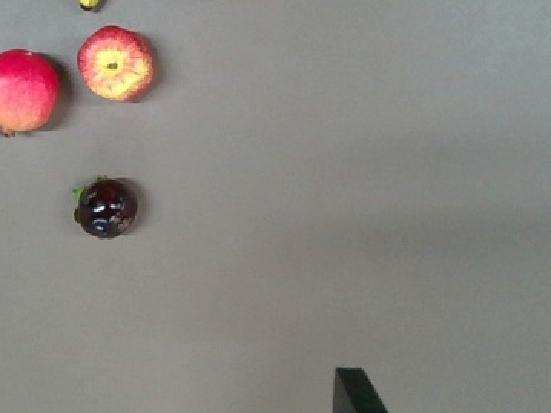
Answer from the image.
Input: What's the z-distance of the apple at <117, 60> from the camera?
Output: 21.6 inches
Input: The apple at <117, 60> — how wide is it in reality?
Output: 2.8 inches
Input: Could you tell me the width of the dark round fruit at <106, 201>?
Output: 2.3 inches
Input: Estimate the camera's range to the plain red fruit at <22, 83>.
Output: 21.9 inches
